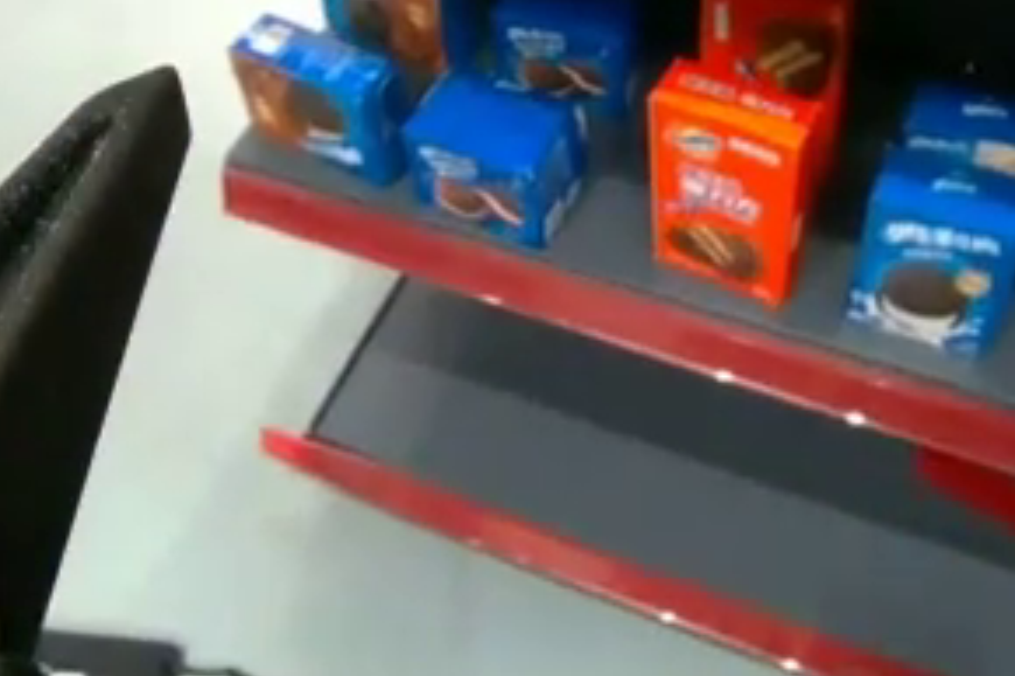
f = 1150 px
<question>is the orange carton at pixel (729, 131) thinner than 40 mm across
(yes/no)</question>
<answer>No</answer>
